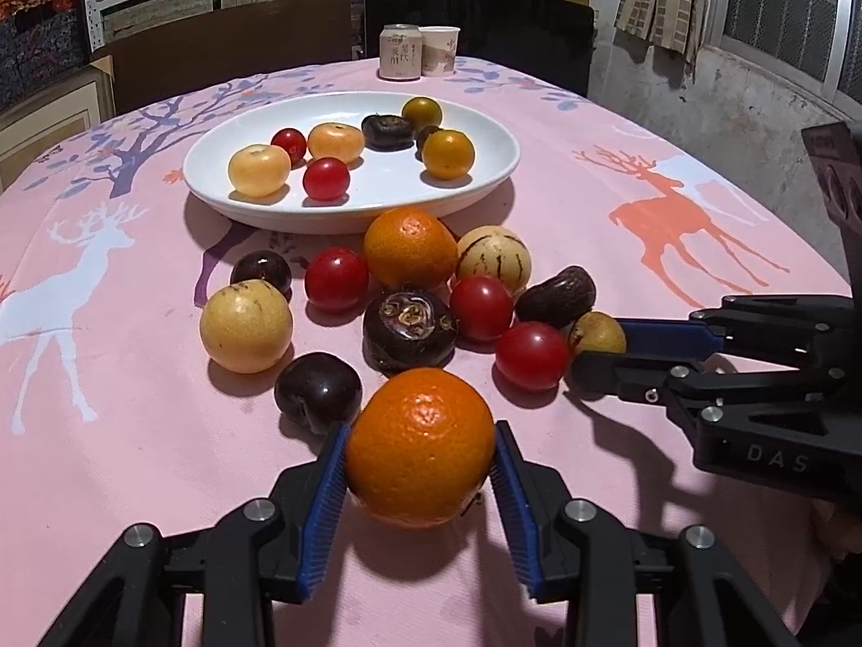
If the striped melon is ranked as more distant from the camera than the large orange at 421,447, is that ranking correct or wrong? correct
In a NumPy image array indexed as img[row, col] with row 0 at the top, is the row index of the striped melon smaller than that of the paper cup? no
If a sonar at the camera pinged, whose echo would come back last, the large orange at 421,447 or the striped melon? the striped melon
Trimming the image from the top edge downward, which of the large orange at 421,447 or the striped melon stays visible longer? the large orange
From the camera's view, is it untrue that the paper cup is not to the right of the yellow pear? yes
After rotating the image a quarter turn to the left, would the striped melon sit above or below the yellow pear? above
